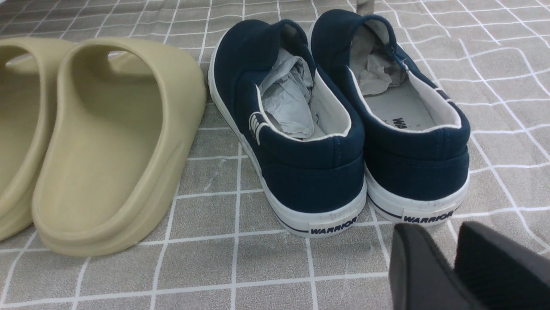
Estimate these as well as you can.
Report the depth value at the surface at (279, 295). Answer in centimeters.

Approximately 24.0 cm

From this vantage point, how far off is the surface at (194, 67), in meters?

Approximately 0.386 m

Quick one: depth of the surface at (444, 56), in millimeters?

Approximately 425 mm

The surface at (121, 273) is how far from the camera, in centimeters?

Approximately 25.8 cm

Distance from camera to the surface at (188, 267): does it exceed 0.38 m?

No

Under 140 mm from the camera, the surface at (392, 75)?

No

